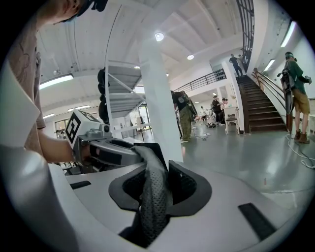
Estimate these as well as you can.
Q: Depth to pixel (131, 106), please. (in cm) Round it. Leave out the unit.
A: 145
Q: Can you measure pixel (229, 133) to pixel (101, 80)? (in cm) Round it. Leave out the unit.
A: 298
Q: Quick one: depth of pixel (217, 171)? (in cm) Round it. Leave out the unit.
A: 72
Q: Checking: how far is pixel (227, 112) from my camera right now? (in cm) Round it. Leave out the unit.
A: 186
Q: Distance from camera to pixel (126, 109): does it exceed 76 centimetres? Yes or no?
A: yes
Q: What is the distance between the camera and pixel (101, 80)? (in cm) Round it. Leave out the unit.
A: 61
